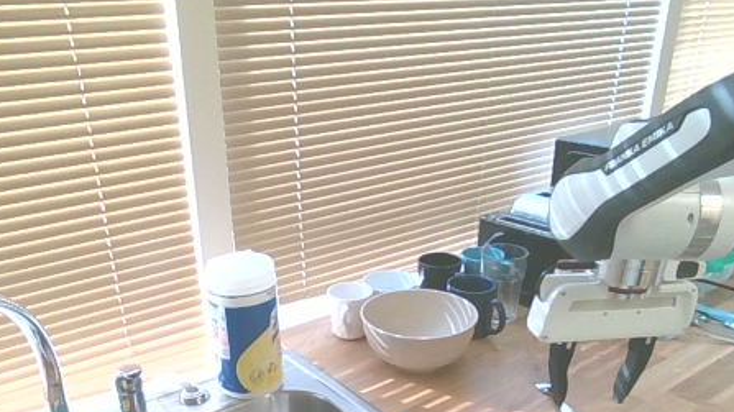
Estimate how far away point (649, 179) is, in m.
0.530
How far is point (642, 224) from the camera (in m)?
0.601
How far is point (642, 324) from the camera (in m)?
0.777
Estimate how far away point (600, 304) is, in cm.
76.0
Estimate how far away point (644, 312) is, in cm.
77.2
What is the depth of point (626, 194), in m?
0.555
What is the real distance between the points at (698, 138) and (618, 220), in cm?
10.9
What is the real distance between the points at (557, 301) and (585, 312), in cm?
4.3
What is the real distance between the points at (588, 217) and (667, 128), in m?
0.108
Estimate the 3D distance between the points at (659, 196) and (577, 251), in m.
0.106
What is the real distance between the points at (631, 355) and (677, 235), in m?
0.250
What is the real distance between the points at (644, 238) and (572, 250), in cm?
6.2
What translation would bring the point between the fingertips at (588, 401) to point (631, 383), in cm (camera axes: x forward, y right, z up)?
-1.4, 4.7, 2.5
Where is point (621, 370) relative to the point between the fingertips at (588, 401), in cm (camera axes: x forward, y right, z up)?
-0.5, 3.9, 4.0
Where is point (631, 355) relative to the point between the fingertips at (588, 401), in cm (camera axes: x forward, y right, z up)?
-2.4, 4.1, 6.1
